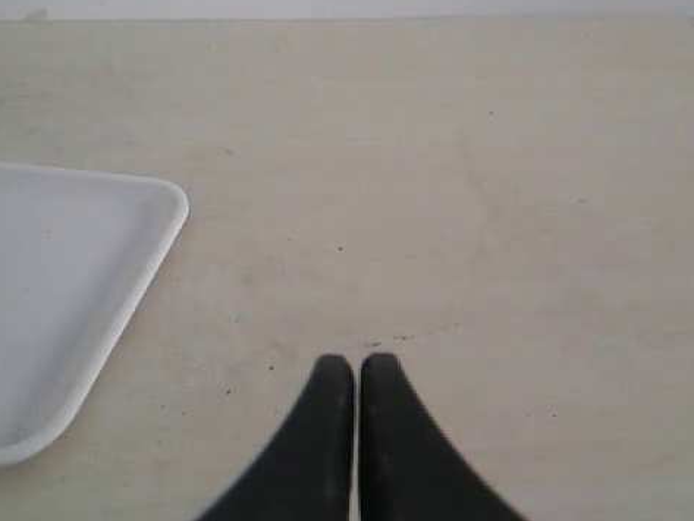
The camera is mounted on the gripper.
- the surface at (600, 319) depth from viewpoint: 36 cm
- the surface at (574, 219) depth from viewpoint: 42 cm
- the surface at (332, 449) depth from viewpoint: 9 cm
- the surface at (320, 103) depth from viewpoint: 53 cm
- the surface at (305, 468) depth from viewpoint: 8 cm
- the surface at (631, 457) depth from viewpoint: 30 cm
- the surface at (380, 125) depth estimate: 50 cm
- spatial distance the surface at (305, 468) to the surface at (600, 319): 30 cm
